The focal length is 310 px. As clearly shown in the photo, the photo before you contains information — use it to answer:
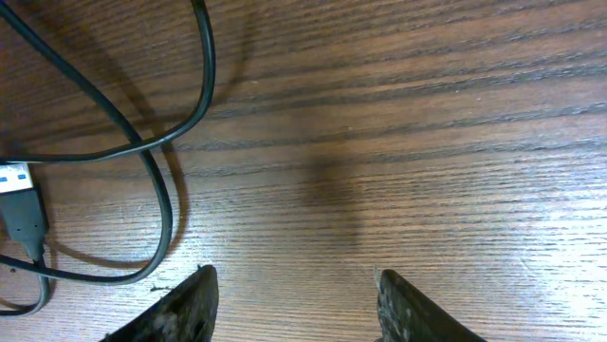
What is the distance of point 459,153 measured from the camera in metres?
0.092

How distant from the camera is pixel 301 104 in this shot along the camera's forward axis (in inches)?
3.92

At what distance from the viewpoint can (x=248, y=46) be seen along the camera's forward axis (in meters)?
0.098

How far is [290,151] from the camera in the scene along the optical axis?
0.106 metres

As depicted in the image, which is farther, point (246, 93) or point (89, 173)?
point (89, 173)

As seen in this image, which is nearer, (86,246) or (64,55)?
(64,55)

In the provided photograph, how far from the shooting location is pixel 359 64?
0.091 m

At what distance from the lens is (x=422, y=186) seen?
9.8 cm

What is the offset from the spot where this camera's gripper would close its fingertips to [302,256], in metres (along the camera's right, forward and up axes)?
(0.001, 0.024, 0.001)

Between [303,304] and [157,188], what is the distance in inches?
2.98

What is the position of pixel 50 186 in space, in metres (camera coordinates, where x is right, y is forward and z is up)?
(-0.118, 0.143, -0.008)

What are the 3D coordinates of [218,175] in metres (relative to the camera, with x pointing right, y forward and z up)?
(-0.031, 0.117, -0.002)

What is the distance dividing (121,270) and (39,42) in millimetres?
103

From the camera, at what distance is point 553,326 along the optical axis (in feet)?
0.332

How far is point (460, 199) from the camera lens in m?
0.096

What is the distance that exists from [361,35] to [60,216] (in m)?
0.159

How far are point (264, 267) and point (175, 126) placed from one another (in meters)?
0.064

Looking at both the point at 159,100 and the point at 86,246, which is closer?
the point at 159,100

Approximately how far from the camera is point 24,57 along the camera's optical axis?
0.404 feet

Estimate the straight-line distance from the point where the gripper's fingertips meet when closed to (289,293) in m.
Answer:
0.035

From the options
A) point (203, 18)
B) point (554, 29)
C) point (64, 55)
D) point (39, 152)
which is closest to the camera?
point (554, 29)

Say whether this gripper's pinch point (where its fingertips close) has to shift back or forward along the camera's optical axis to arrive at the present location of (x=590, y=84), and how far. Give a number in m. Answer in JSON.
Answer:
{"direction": "back", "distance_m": 0.017}

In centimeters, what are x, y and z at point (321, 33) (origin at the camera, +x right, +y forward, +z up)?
(0.6, 9.1, 4.0)

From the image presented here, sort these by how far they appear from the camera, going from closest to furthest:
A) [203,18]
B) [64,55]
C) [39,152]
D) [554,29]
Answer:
[554,29], [203,18], [64,55], [39,152]

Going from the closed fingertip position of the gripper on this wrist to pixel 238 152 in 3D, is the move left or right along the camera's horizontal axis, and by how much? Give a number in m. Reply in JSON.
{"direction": "left", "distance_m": 0.022}

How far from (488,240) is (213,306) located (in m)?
0.088

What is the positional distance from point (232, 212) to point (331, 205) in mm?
39
